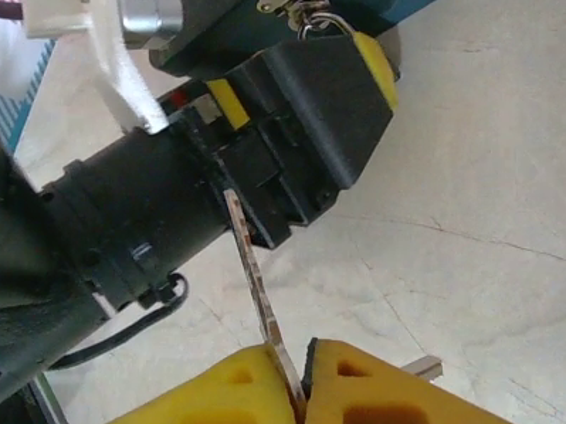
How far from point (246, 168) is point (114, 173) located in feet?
0.15

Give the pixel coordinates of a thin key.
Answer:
[250,261]

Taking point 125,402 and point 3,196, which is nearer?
point 3,196

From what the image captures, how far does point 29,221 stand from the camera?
5.90 inches

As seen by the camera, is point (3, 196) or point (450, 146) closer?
point (3, 196)

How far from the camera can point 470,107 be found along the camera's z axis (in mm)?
237

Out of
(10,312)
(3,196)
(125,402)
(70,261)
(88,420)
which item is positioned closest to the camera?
(3,196)

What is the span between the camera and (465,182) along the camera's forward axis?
0.23 metres

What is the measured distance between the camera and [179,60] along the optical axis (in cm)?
27.5

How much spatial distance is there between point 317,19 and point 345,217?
96 mm

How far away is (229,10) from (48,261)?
0.14 metres

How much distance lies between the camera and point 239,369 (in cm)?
8.3

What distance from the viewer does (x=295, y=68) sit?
18.9 cm

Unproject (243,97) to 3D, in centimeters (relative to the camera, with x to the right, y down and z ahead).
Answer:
(-1.4, -4.2, 20.0)

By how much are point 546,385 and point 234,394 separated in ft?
0.53

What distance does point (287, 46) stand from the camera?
18.9 centimetres

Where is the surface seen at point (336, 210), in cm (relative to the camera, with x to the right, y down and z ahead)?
(2.7, -0.1, 28.0)

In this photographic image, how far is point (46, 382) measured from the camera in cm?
46.5
